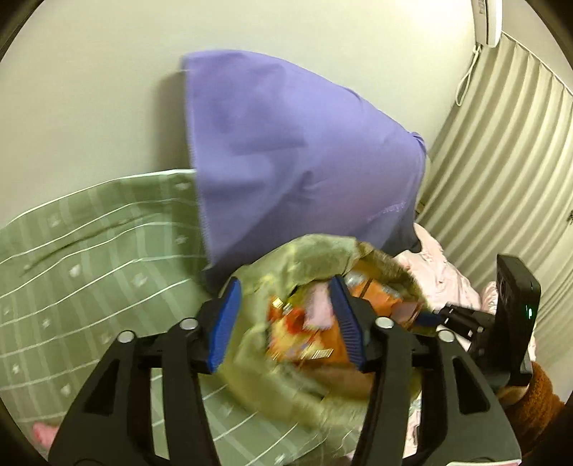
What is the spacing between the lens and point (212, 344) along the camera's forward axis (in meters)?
0.07

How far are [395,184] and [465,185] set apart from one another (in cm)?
140.2

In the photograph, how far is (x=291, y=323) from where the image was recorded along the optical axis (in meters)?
0.20

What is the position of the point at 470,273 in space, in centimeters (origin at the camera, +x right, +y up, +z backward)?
(163.1, -38.5, -138.4)

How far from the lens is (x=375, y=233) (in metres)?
0.63

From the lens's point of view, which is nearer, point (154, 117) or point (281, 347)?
point (281, 347)

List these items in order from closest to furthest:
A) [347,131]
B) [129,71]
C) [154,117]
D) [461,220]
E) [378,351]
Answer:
1. [378,351]
2. [129,71]
3. [154,117]
4. [347,131]
5. [461,220]

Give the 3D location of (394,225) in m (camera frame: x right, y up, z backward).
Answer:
(0.380, 0.015, -0.695)

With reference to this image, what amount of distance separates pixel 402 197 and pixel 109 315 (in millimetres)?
826

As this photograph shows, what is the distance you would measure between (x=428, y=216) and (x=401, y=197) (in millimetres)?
1320

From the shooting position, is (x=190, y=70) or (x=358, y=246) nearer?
(x=190, y=70)

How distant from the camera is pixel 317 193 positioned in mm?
318

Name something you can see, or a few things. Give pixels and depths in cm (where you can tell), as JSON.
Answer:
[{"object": "pink wrapper", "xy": [317, 308], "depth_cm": 21.4}, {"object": "curtain", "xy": [501, 161]}, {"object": "trash bag", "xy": [315, 251], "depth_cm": 26.3}]

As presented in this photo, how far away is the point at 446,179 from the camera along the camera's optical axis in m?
1.45

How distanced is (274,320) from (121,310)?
0.648 ft

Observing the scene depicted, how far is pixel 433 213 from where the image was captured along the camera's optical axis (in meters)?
1.62

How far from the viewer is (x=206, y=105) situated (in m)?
0.21

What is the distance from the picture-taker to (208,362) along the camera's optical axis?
0.06 metres
